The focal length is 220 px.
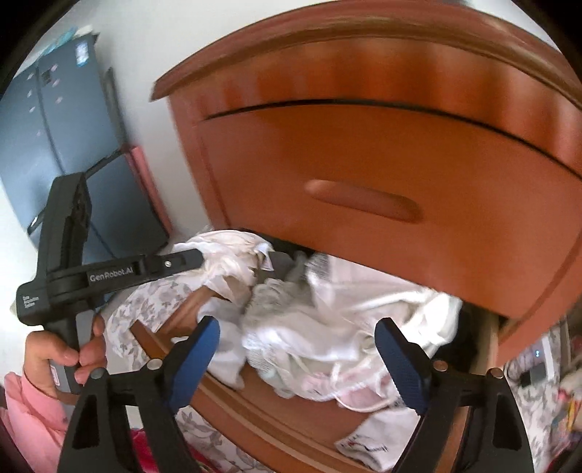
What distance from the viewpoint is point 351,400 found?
181 millimetres

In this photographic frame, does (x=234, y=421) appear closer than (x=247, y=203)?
Yes

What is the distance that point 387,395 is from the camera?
16.8 cm

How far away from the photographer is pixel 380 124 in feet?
0.372

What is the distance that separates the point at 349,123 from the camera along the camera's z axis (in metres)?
0.124

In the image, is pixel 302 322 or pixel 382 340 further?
pixel 302 322

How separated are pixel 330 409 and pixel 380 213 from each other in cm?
19.7

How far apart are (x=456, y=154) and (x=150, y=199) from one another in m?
1.485

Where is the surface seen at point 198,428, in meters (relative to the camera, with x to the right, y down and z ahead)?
(-0.181, 0.333, 0.303)

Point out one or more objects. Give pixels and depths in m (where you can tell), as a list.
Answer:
- dark blue cabinet (62,127)
- drawer (276,418): 0.186 m

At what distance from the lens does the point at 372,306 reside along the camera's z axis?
0.171 meters

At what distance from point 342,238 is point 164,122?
39.46 inches

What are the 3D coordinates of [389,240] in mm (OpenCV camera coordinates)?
(77, -11, 166)

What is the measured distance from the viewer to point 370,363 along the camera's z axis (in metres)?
0.153

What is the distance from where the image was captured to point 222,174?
219 mm

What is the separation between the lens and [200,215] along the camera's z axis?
1225 mm

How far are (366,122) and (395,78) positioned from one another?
36 millimetres

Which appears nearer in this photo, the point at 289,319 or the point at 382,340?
the point at 382,340
